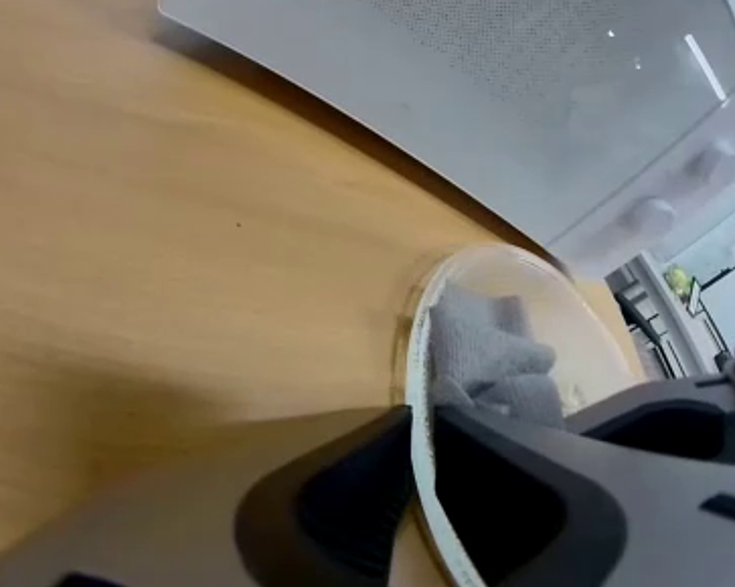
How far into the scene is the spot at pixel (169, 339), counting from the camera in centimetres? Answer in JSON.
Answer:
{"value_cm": 9.6}
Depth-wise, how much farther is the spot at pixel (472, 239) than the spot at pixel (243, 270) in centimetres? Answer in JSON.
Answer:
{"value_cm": 10.7}
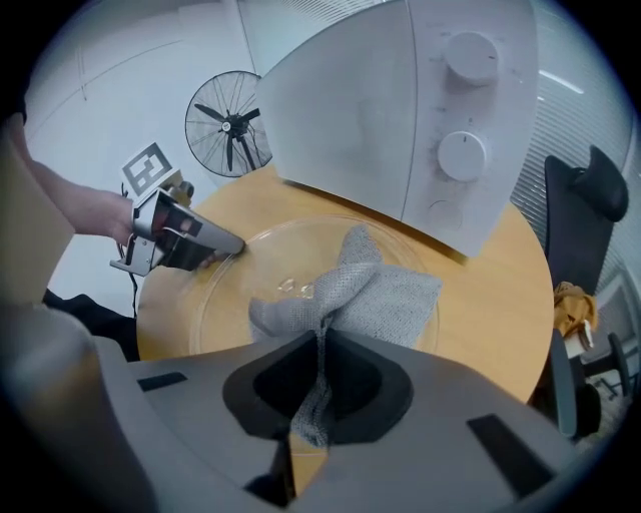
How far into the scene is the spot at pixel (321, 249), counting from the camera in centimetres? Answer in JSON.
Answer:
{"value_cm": 18.7}
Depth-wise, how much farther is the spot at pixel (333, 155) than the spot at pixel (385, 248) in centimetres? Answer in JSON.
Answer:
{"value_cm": 3.3}
